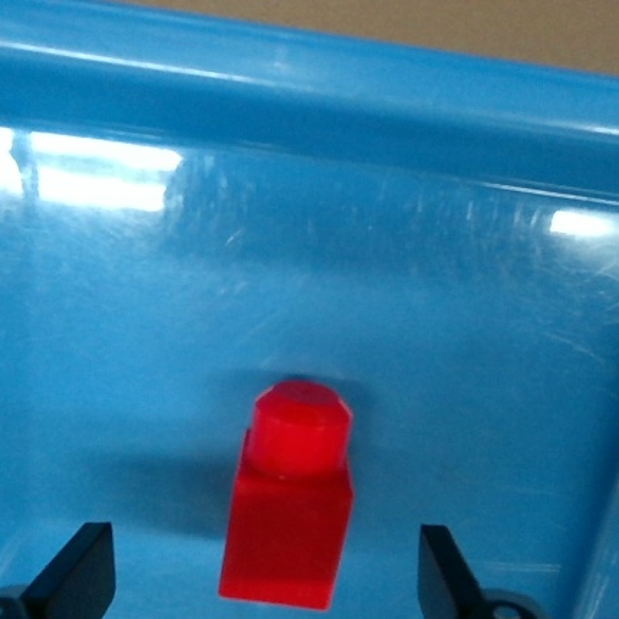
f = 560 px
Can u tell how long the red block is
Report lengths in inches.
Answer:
approximately 2.5 in
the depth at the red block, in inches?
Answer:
approximately 5.8 in
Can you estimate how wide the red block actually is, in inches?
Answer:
approximately 1.3 in
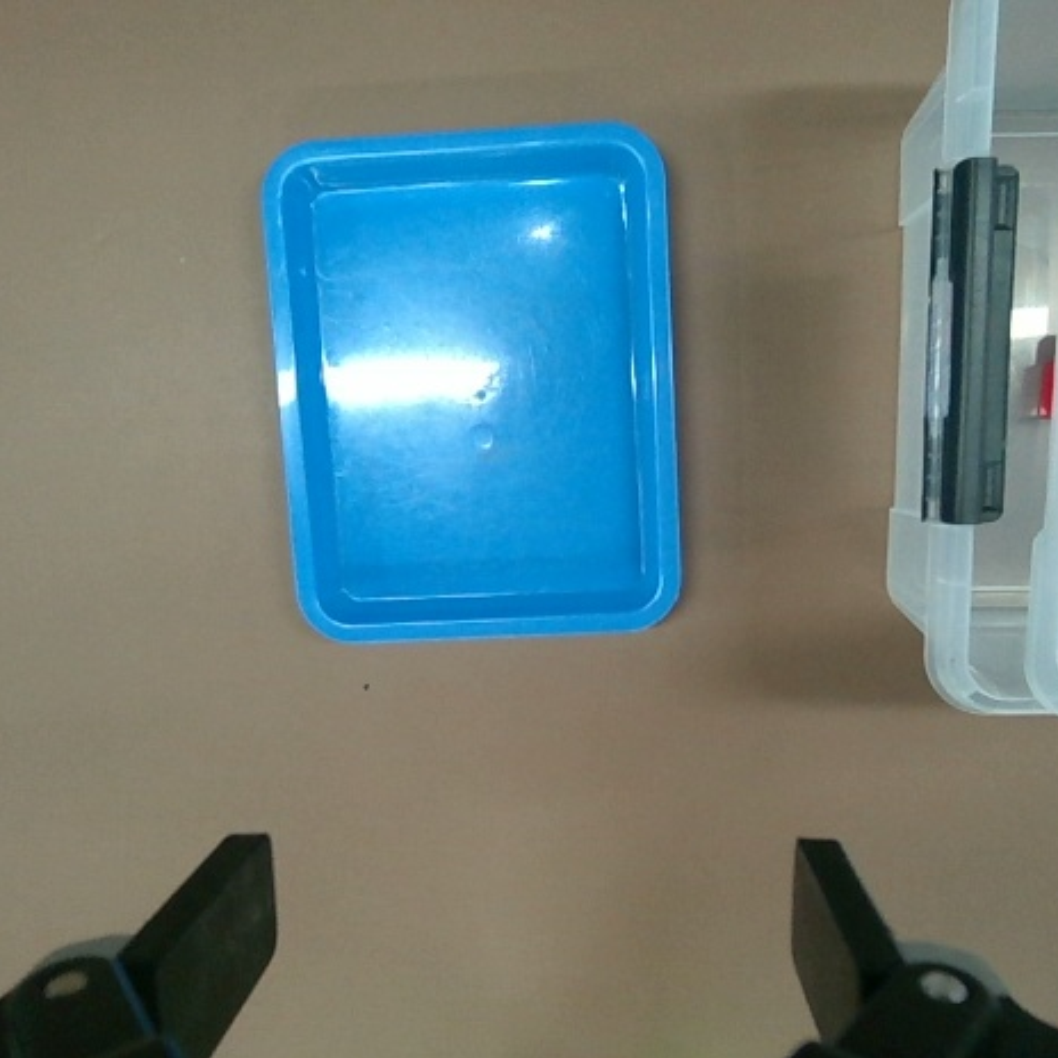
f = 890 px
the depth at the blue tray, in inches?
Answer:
approximately 23.9 in
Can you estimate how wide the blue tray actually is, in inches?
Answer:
approximately 10.6 in
